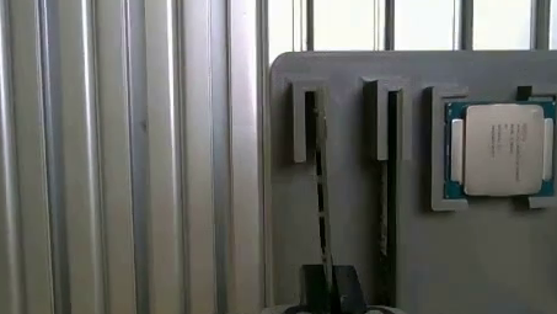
The picture puts the square silver processor located at (503, 133) at a depth of 220 mm.
Edge to edge, the square silver processor located at (503, 133) spans 38 mm.
